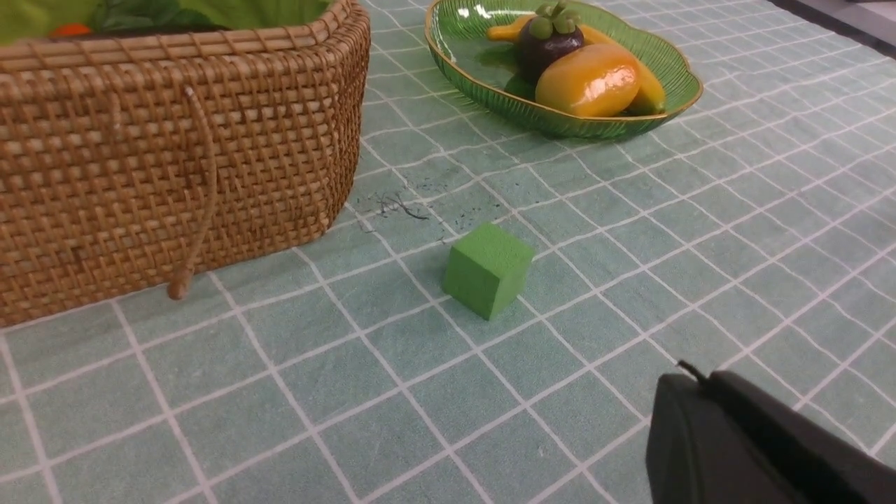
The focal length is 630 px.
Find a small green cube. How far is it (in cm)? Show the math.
Location: (488, 269)
Edges: (462, 304), (510, 234)
Span in pixels = √((510 - 462)² + (304 - 234)²) = 85 px
Actual span ≈ 4.8 cm
Depth = focal length · actual span / span in pixels = 630 · 4.8 / 85 = 35.6 cm
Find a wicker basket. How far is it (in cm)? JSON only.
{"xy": [140, 154], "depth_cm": 27.7}
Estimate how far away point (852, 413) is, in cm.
35.1
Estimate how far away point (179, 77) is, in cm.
26.7
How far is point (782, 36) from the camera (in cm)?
83.3
